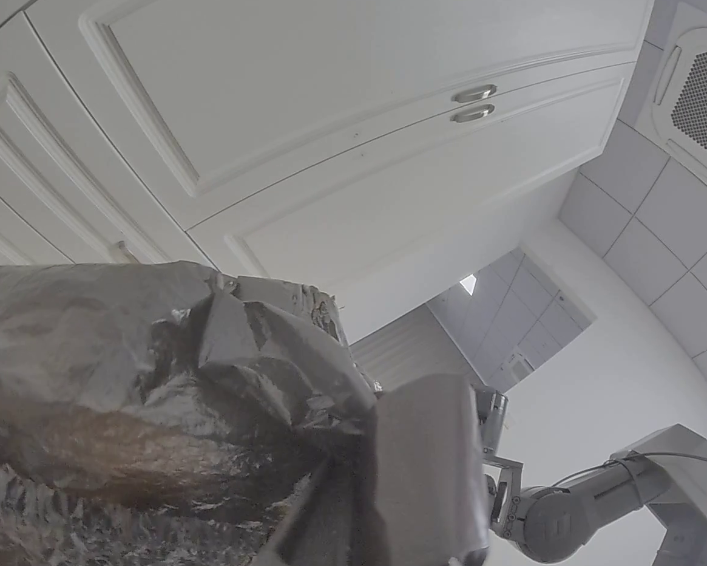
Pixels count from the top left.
### Estimate the distance that separates the surface at x=541, y=368 and the surface at x=111, y=235.
A. 240 centimeters B. 452 centimeters
A

### Find out if the surface at x=541, y=368 is farther than 380 centimeters from the camera
A. Yes B. No
B

### How far into the scene is the surface at x=354, y=6, counting from the camera?
A. 34 centimeters B. 5 centimeters C. 18 centimeters D. 10 centimeters
A

